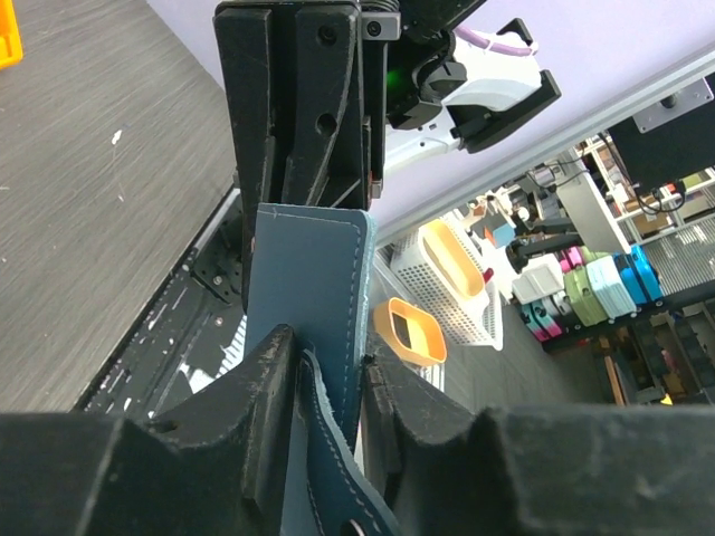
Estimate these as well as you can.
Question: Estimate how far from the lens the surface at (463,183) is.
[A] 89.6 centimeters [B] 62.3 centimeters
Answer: A

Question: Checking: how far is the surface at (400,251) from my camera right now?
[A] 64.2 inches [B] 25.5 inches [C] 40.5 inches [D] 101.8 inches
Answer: C

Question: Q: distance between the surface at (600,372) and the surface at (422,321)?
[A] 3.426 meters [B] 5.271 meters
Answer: B

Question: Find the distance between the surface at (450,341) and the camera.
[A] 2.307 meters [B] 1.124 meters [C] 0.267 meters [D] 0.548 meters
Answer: B

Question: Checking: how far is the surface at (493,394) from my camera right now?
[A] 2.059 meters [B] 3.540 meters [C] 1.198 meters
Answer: B

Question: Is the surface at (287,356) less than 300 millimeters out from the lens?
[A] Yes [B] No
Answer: A

